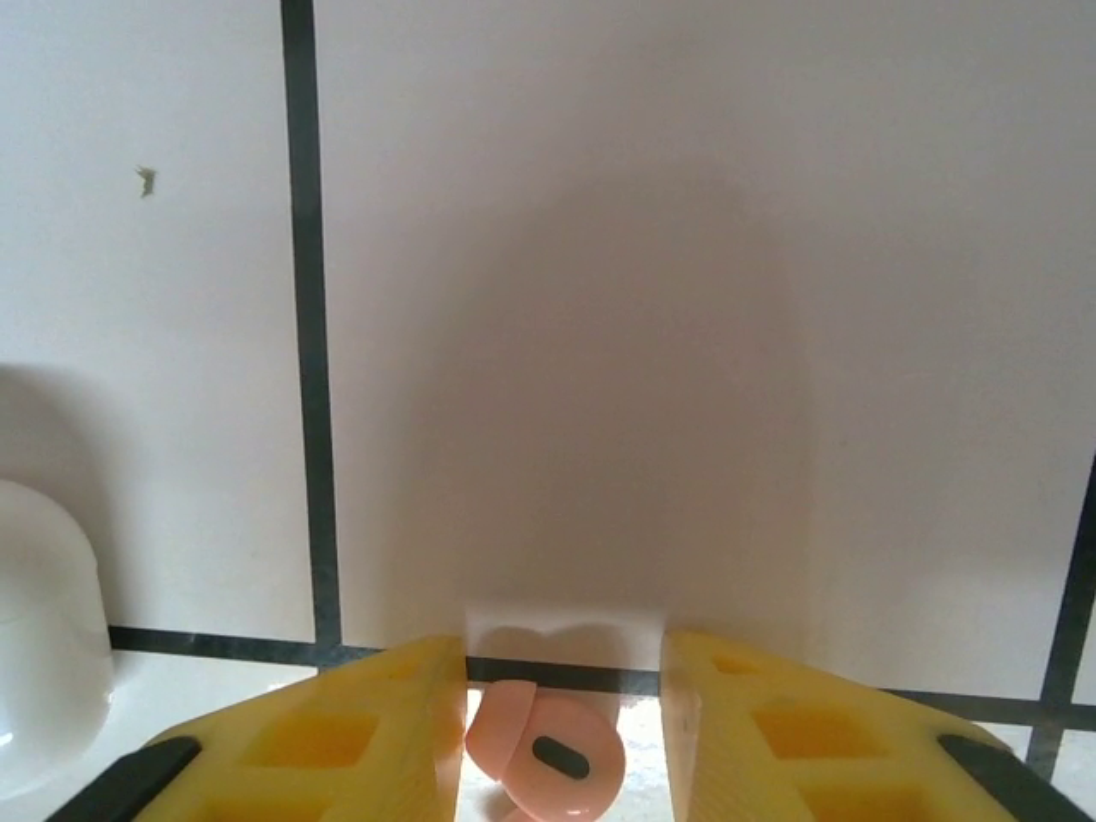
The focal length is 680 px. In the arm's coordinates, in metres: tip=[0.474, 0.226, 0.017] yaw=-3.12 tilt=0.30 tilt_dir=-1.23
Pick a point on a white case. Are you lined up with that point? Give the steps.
White case: at (35, 634)
Spot straight below the gripper: (563, 661)
Offset right in the picture: about -0.066 m
Offset up in the picture: about 0.010 m
Picture right, in the arm's axes = (cos(yaw), sin(yaw)) = (cos(-3.12), sin(-3.12)) = (-1.000, -0.022)
Picture up, in the arm's axes = (-sin(yaw), cos(yaw)) = (0.022, -1.000)
Move = offset right * picture right + offset up * picture up = -0.066 * (-1.000, -0.022) + 0.010 * (0.022, -1.000) = (0.066, -0.009) m
Target = tip + move = (0.474, 0.226) + (0.066, -0.009) = (0.540, 0.217) m
Distance to move = sqrt(0.066^2 + (-0.009)^2) = 0.067 m
Lined up (within 0.02 m)? 0.067 >= 0.02, so no
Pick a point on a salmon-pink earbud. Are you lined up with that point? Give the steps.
Salmon-pink earbud: at (545, 771)
Spot straight below the gripper: (563, 661)
Offset right in the picture: about -0.002 m
Offset up in the picture: about -0.011 m
Picture right, in the arm's axes = (cos(yaw), sin(yaw)) = (cos(-3.12), sin(-3.12)) = (-1.000, -0.022)
Picture up, in the arm's axes = (-sin(yaw), cos(yaw)) = (0.022, -1.000)
Move = offset right * picture right + offset up * picture up = -0.002 * (-1.000, -0.022) + (-0.011) * (0.022, -1.000) = (0.002, 0.011) m
Target = tip + move = (0.474, 0.226) + (0.002, 0.011) = (0.476, 0.237) m
Distance to move = sqrt(0.002^2 + 0.011^2) = 0.011 m
Lined up (within 0.02 m)? 0.011 < 0.02, so yes
